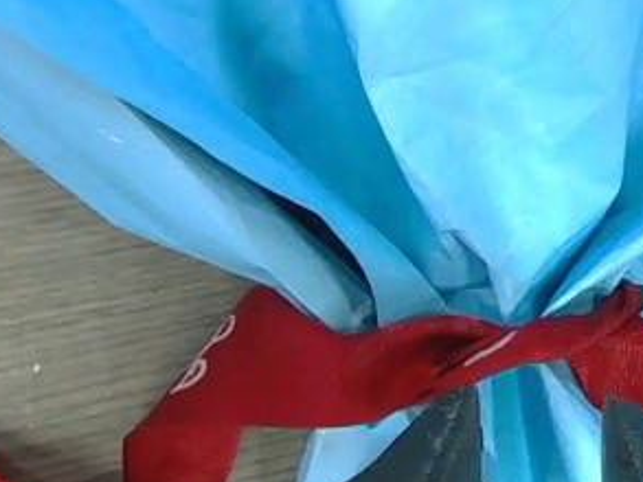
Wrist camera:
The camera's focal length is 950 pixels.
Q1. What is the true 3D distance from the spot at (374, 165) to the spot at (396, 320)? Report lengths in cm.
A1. 2.6

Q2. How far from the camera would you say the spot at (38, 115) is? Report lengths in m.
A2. 0.152

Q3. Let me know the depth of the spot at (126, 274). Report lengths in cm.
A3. 21.8

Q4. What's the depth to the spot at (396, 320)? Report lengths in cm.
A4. 15.9

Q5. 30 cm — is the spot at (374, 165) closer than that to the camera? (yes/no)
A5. Yes

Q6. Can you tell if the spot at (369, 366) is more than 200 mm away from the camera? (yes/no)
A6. No

